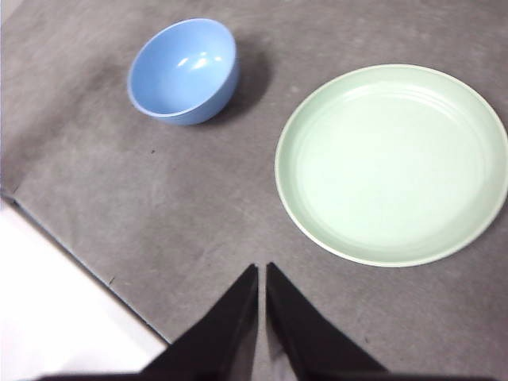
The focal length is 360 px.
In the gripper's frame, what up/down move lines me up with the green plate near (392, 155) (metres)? Down: 0.022 metres
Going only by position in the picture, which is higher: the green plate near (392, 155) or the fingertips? The green plate near (392, 155)
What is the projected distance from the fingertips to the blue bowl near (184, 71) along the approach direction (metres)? 0.387 metres
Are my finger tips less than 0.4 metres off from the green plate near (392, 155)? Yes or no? Yes
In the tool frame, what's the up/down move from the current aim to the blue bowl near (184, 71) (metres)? Up: 0.047 metres
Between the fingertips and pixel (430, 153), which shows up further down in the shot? The fingertips
